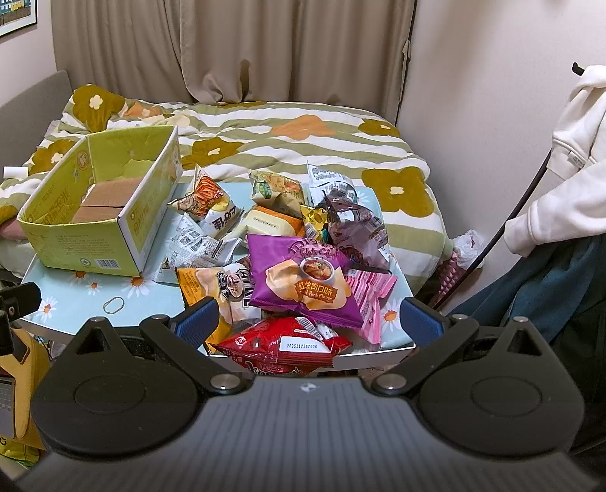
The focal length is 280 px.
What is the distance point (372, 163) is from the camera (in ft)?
3.385

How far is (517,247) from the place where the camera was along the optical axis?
0.326 meters

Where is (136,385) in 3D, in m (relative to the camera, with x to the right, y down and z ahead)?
(-0.038, 0.034, 0.048)

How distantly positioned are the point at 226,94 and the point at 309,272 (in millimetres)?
1451

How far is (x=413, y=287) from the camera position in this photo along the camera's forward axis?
81.5 cm

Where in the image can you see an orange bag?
[212, 291]

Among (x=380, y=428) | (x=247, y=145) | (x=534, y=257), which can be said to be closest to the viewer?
(x=380, y=428)

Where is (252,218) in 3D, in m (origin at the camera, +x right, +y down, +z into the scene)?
(-0.086, -0.026, 0.438)

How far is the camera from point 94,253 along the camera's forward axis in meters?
0.339

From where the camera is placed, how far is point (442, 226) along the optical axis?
83.8 cm

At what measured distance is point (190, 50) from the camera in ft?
3.753

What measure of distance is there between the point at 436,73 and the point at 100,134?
1341mm

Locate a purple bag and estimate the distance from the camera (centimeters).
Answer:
[303,284], 29.6 centimeters

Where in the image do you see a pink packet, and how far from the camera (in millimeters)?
(369, 299), 341 millimeters

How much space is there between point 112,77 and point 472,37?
1919 millimetres

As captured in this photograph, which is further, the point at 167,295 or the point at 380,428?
the point at 167,295

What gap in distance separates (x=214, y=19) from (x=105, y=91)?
0.668 metres

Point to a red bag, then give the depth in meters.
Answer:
[284,346], 0.239 meters

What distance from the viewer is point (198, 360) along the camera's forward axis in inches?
2.59

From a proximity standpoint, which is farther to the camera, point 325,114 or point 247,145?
point 325,114

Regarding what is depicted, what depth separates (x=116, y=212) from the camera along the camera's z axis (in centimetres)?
48.5
